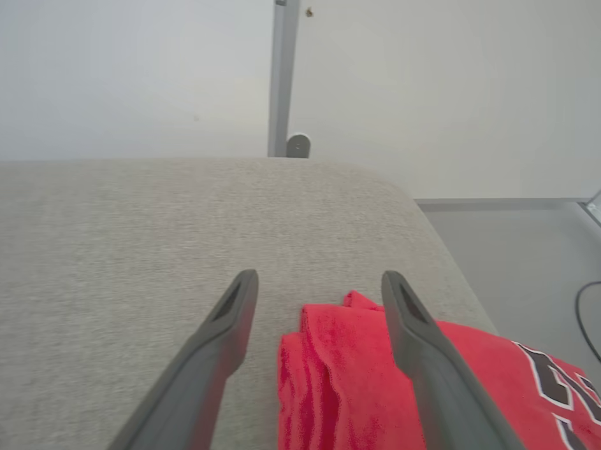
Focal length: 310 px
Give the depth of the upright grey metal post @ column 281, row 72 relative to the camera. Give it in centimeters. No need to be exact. About 44 centimeters
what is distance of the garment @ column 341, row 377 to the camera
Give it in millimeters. About 160 millimeters
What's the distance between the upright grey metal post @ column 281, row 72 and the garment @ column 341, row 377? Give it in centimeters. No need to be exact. About 41 centimeters
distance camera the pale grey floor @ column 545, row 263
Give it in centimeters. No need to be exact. About 72 centimeters
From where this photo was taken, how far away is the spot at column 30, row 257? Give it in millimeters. About 224 millimeters
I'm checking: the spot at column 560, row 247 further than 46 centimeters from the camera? Yes
